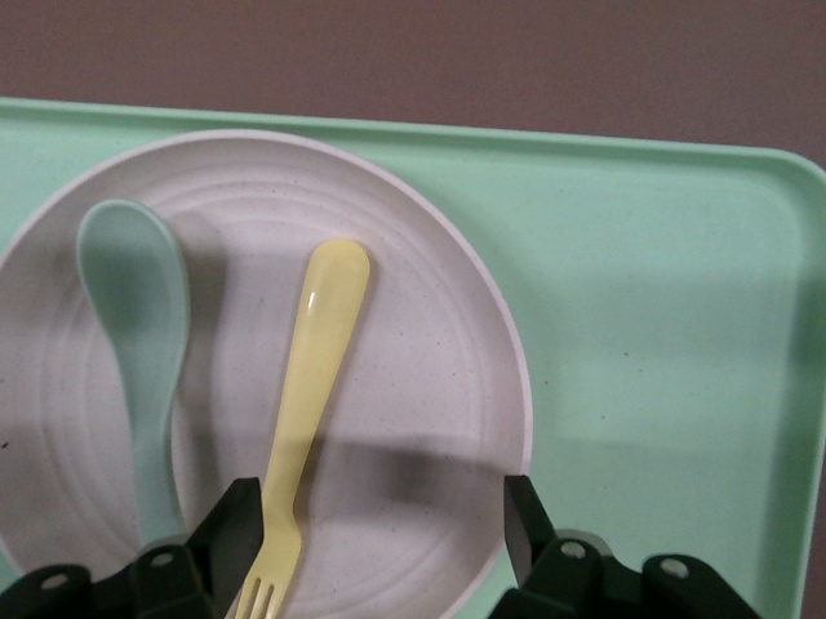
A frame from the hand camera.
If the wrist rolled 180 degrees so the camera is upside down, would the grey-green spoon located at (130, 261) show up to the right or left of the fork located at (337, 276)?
Right
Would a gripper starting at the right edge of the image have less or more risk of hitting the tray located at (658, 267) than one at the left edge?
More
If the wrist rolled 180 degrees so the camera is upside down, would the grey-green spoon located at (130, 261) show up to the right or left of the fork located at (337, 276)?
Right
